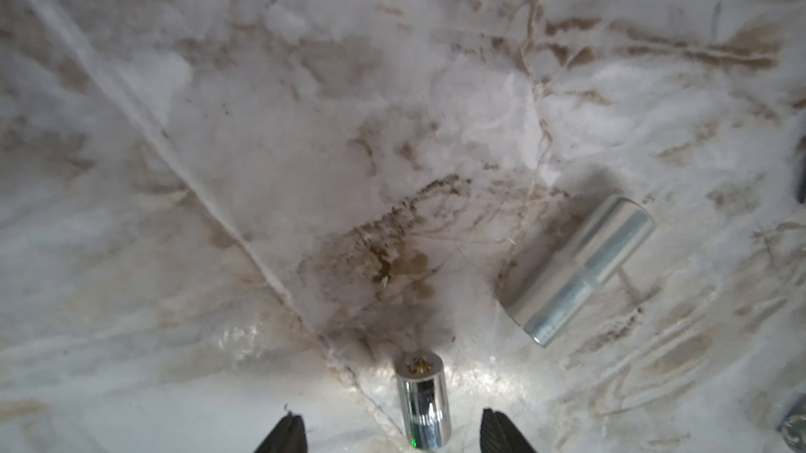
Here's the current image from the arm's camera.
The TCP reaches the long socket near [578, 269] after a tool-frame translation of 55 millimetres right, 36 millimetres up and 23 millimetres forward.
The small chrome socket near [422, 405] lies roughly 12 millimetres from the fingertips.
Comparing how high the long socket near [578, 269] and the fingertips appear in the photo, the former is higher.
